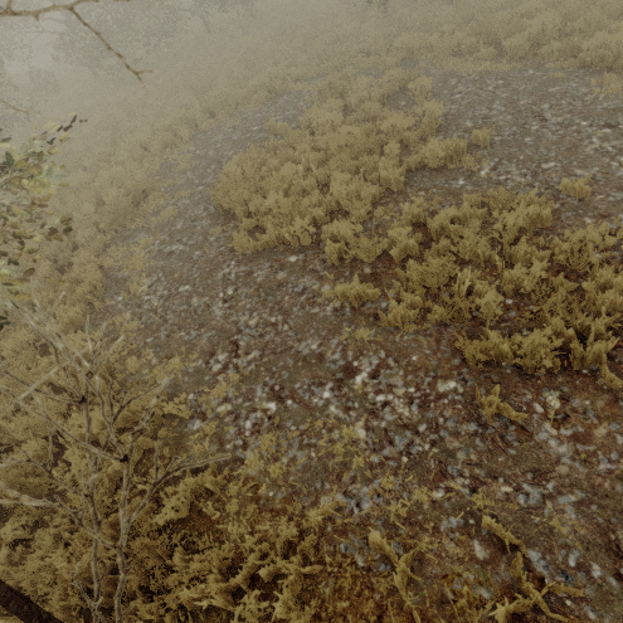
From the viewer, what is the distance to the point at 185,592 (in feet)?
12.9

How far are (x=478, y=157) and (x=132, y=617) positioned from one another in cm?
886

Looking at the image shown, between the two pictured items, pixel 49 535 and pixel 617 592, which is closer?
pixel 617 592

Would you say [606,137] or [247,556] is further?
[606,137]

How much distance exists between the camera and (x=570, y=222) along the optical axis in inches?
251

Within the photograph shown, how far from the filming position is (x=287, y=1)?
25.2 metres

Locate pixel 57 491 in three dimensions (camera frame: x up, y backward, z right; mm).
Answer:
(-2384, -5313, -3410)

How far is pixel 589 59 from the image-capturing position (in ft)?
30.9

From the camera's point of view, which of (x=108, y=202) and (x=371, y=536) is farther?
(x=108, y=202)

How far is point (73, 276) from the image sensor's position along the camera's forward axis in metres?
8.48

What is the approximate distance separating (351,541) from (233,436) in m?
1.88

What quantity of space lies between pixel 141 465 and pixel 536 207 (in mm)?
6699

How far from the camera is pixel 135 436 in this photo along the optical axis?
9.51ft

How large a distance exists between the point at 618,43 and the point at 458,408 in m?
9.61

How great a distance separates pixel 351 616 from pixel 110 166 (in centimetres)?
1320

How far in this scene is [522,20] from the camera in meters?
11.1

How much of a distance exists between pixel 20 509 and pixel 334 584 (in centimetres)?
393

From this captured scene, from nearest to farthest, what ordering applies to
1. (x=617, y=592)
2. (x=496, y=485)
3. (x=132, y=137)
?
(x=617, y=592)
(x=496, y=485)
(x=132, y=137)

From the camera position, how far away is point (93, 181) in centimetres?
1232

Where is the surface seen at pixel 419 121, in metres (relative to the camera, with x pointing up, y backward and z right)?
(4.71, -9.82, 2.63)

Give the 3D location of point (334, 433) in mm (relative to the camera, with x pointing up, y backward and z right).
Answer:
(-1439, -4985, 246)

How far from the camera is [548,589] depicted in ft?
11.2

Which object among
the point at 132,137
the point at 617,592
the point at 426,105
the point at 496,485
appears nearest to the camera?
the point at 617,592
